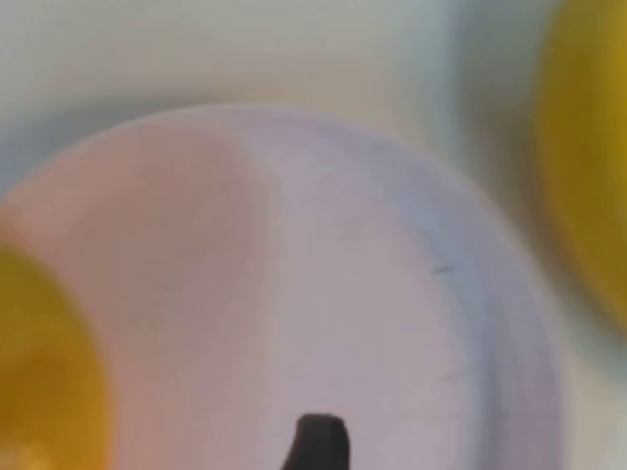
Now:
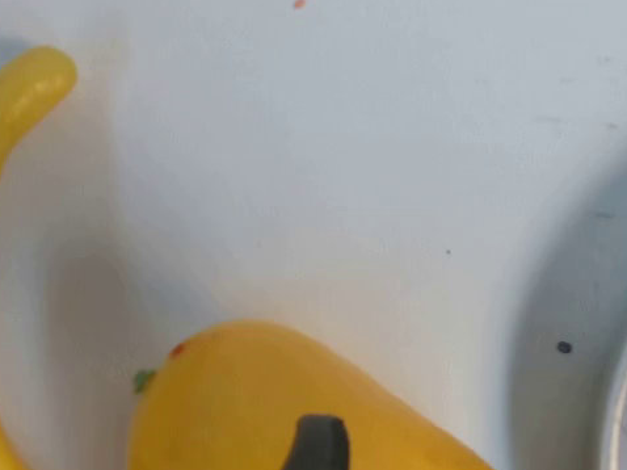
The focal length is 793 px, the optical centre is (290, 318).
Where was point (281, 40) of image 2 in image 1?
out of view
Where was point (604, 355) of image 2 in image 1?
out of view
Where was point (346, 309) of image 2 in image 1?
out of view
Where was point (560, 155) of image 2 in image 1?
out of view
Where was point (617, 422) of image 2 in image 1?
out of view
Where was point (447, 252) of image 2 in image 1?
out of view
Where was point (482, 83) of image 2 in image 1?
out of view
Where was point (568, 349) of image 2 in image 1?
out of view
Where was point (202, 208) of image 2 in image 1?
out of view
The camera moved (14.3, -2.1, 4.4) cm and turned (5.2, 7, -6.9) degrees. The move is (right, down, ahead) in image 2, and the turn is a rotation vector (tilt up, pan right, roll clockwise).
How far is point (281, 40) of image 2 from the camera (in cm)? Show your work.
Same point in image 1: out of view, so can't triangulate
Depth ≈ 21.9 cm
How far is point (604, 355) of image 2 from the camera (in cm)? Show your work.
Same point in image 1: out of view, so can't triangulate
Depth ≈ 24.4 cm
